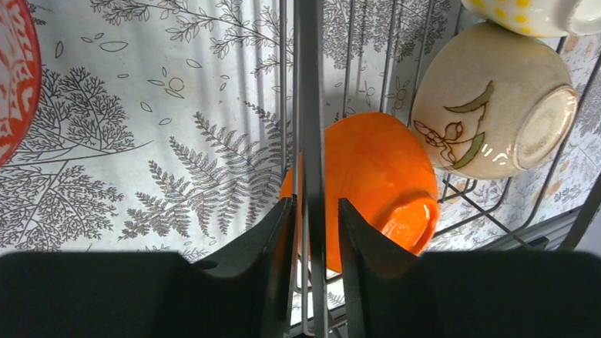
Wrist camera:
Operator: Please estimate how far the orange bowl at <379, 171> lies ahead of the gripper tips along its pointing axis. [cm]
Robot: 2.7 cm
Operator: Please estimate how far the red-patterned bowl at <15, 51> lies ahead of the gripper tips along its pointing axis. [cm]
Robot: 1.1 cm
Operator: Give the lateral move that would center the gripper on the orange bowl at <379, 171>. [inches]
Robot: right by 1.3 in
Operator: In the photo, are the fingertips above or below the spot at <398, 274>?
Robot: above
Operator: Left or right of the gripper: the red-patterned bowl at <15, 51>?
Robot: left
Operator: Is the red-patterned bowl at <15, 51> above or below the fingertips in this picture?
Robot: above
